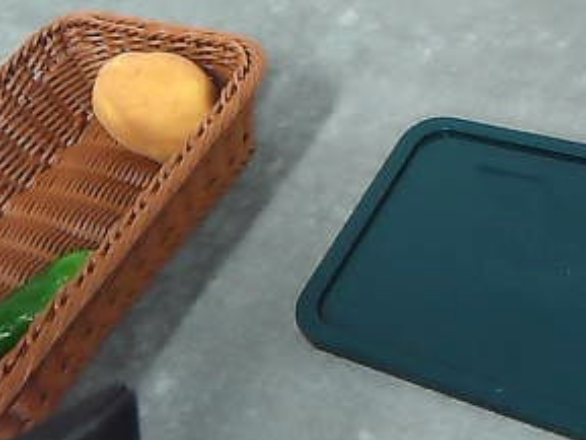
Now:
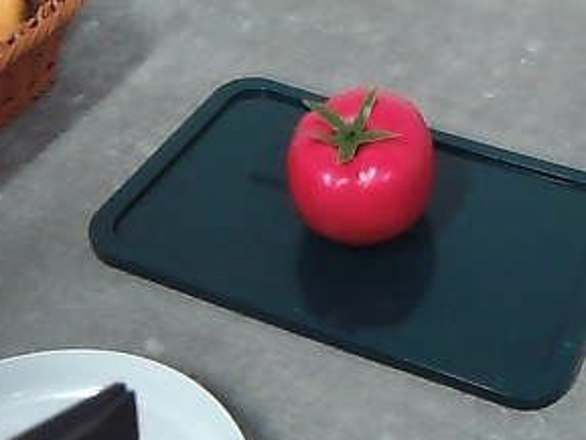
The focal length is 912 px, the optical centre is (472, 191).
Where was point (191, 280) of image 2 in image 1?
[394, 364]
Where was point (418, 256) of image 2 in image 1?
out of view
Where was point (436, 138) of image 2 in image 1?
out of view
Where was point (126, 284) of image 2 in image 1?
[335, 370]
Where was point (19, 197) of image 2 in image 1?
[233, 281]
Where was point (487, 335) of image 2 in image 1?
out of view
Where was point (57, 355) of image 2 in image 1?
out of view
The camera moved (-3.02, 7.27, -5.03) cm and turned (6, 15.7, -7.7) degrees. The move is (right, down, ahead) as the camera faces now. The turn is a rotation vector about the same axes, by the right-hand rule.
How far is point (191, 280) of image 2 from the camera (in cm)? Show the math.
Same point in image 1: (394, 364)
Lens distortion: small
Corrected for the turn = (394, 364) rotated by (-6, -15.7, 7.7) degrees = (92, 450)
Disparity in y = 450 − 280 = 170 px
Pixels from centre = 450 − 191 = 259 px
Depth = (focal length × move down − pixels from centre × move ahead) / disparity = (912 × 7.27 − 259 × (-5.03)) / 170 = (6630.24 − (-1302.77)) / 170 = 7933.01 / 170 = 46.7 cm
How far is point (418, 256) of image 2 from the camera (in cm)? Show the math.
Same point in image 1: out of view, so can't triangulate
Depth by eye ≈ 49.1 cm
